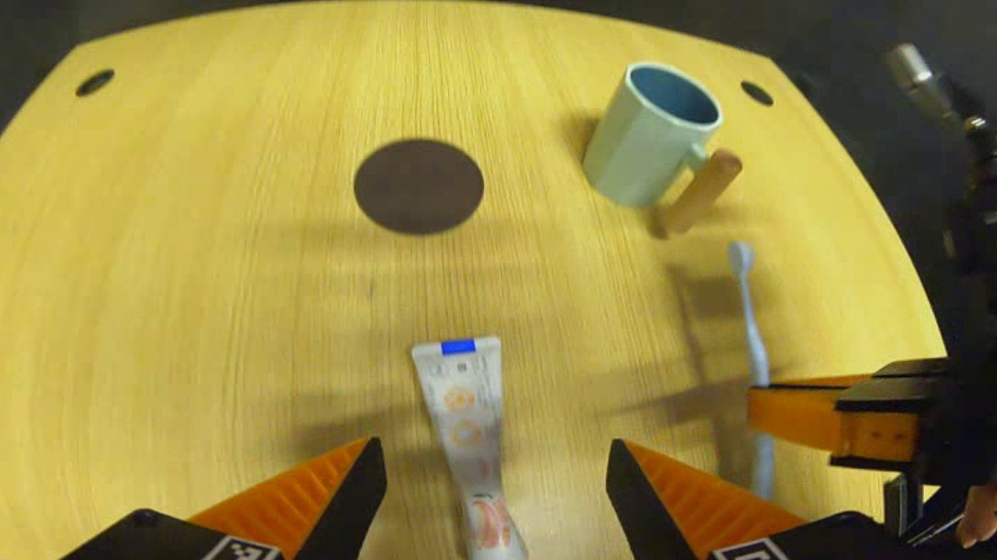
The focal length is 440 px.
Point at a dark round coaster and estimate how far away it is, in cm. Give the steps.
Position in the image: (418, 184)
Edge pixels: (353, 187), (484, 187)
Size in pixels = 484 − 353 = 131 px
Real size ≈ 9.6 cm
Distance = focal length × real size ÷ size in pixels = 440 × 9.6 ÷ 131 = 32.2 cm
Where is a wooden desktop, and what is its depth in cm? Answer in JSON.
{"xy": [194, 309], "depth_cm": 23.0}
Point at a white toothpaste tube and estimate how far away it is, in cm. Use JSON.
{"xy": [470, 458], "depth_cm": 21.0}
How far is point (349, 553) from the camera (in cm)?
9.5
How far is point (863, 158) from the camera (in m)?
0.694
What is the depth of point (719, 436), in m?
0.257
